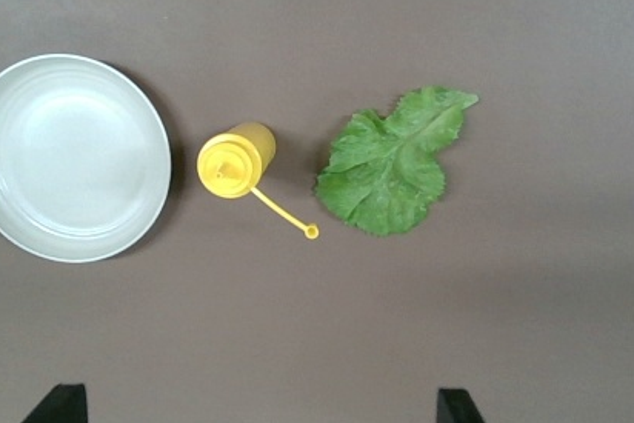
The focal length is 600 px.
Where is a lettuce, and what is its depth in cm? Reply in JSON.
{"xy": [391, 162], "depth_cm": 56.7}
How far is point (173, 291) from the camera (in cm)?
60.7
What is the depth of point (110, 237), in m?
0.585
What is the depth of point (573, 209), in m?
0.577
